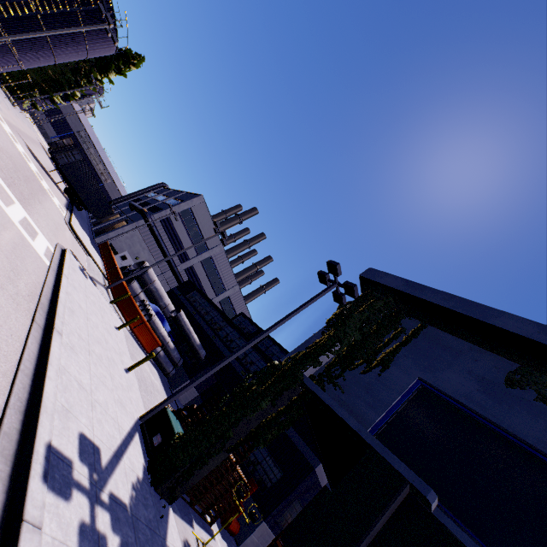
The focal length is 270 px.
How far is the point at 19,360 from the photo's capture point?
539 cm

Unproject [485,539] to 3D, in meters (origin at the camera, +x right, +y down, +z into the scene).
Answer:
(4.20, 5.28, 5.43)

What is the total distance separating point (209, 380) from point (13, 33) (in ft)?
112

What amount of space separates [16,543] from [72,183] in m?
35.6

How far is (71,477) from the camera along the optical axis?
4410mm

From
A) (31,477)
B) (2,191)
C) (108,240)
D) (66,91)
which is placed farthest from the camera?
(66,91)

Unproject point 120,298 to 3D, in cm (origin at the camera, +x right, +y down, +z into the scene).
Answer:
(-1026, 170, 1839)

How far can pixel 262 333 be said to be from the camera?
11.6 m

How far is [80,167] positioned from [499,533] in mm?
37970

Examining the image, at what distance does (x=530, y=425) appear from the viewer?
6.70 metres

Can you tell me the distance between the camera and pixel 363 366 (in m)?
9.32

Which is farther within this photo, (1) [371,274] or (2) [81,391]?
(1) [371,274]

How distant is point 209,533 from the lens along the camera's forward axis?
9.91 meters

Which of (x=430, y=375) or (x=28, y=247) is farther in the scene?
(x=28, y=247)

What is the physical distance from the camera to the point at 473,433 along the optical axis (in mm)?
6969

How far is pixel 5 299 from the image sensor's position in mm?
6219

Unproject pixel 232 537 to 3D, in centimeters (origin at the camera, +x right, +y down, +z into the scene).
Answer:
(-203, 1289, 1338)

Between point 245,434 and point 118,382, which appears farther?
point 118,382

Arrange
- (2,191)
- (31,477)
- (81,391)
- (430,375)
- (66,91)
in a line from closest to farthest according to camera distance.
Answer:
(31,477) → (81,391) → (430,375) → (2,191) → (66,91)

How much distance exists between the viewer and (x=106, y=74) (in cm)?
3912

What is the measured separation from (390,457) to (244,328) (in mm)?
26269

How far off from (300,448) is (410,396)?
10.8 metres

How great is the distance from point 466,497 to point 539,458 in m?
1.95
